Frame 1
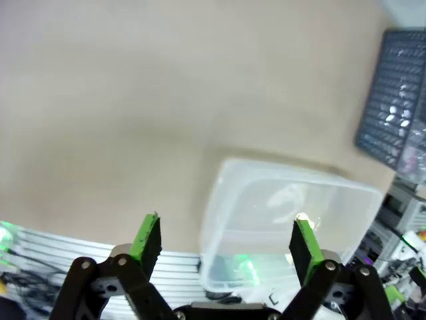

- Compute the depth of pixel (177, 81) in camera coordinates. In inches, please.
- 11.9 inches.
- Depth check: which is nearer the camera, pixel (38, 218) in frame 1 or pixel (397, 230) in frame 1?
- Pixel (38, 218) in frame 1.
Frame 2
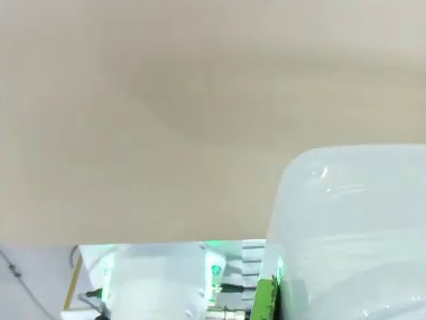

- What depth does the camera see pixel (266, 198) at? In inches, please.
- 14.4 inches.
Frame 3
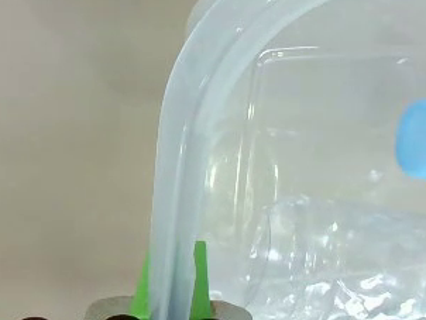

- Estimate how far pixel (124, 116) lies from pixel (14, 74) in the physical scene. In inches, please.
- 3.0 inches.
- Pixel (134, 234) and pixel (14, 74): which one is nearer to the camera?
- Pixel (14, 74).
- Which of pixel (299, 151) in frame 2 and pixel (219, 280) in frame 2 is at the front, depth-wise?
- Pixel (299, 151) in frame 2.
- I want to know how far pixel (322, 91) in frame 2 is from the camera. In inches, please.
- 12.3 inches.
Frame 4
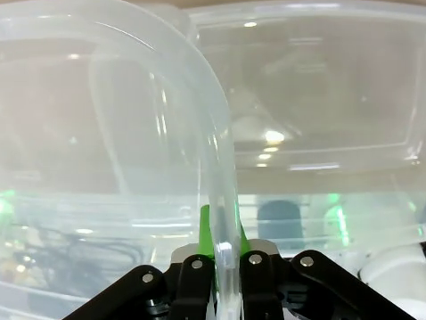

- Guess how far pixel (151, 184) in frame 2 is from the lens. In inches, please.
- 14.1 inches.
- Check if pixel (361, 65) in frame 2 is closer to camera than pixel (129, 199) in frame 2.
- Yes.
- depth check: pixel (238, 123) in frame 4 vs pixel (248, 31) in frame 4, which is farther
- Pixel (238, 123) in frame 4.
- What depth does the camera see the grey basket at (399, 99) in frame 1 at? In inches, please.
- 12.8 inches.
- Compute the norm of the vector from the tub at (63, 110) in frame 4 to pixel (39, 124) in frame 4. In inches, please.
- 1.4 inches.
